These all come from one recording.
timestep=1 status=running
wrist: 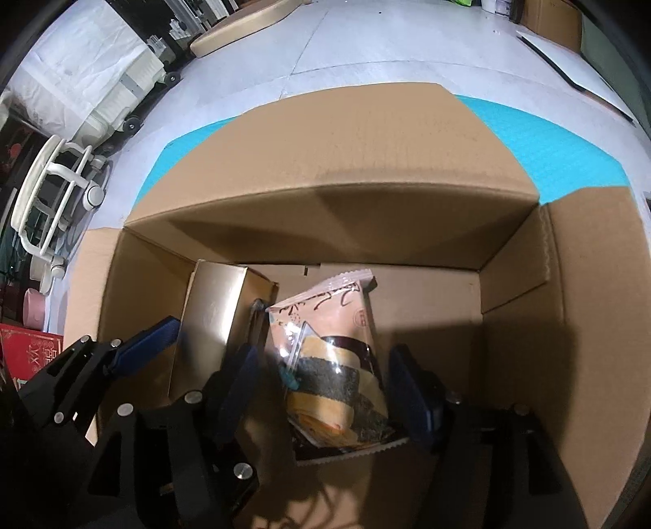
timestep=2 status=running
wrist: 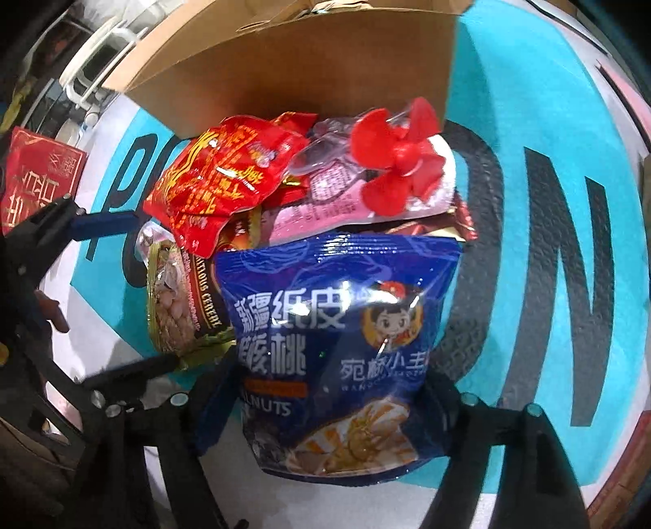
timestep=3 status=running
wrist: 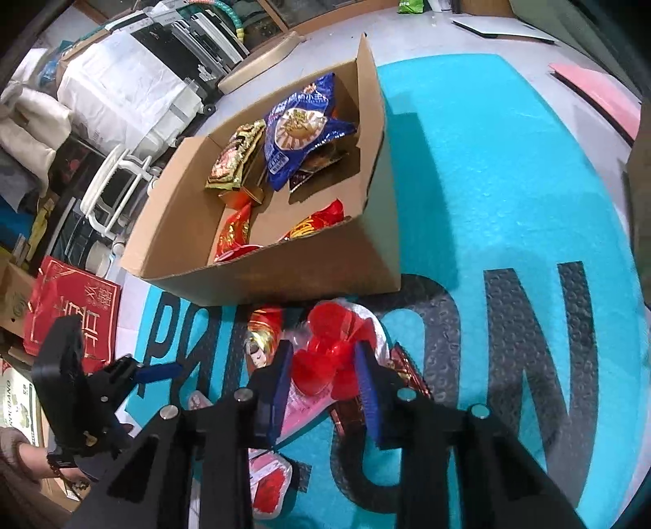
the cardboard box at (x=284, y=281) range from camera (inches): 6.4
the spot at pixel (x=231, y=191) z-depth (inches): 10.0
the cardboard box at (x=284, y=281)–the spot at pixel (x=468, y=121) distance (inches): 9.8
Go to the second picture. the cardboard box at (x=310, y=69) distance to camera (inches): 3.8
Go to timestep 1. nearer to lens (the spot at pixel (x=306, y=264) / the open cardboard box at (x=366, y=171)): open cardboard box at (x=366, y=171)
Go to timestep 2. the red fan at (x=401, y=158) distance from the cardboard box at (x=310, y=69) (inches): 2.9
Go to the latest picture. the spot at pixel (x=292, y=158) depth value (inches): 8.4
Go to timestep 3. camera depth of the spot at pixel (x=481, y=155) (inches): 6.8
